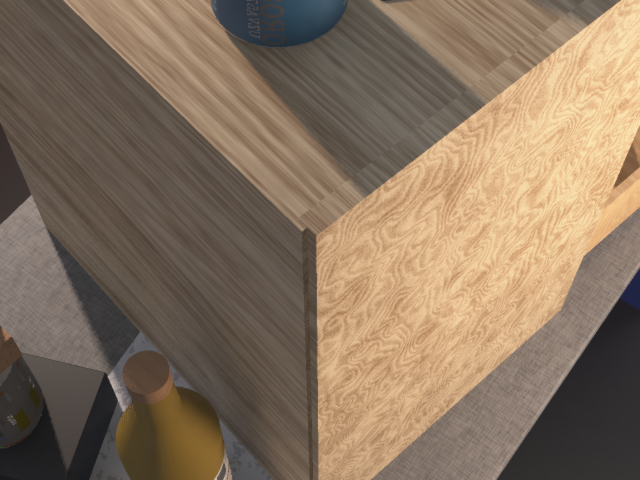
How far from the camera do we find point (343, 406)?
29.18 inches

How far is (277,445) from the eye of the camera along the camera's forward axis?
856 mm

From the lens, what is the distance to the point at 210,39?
1.872 ft

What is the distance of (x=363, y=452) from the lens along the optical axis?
34.41 inches

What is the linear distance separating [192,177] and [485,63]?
0.169 metres

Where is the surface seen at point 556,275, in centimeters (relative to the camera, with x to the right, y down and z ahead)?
(20.3, 3.0, 93.1)

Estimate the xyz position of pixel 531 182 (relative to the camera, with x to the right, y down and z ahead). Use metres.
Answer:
(0.135, -0.037, 0.695)

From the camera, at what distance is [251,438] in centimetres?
92.3

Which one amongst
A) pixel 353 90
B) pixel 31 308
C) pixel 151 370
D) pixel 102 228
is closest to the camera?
pixel 353 90

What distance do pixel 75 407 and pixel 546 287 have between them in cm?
41.6

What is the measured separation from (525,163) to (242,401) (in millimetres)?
324

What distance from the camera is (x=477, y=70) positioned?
0.560m

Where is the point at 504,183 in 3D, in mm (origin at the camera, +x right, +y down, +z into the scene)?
(112, -34, 657)

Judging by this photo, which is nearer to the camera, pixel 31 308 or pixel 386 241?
pixel 386 241

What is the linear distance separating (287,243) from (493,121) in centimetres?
13.0

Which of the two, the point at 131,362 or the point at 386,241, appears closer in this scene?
the point at 386,241

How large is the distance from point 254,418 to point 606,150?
1.117 ft

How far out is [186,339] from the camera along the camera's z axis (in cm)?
88.4

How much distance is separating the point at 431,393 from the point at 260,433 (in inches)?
5.73

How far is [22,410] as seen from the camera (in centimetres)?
87.4

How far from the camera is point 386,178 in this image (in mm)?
526

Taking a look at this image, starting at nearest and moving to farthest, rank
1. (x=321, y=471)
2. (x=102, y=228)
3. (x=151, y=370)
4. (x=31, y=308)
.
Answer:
(x=151, y=370)
(x=321, y=471)
(x=102, y=228)
(x=31, y=308)
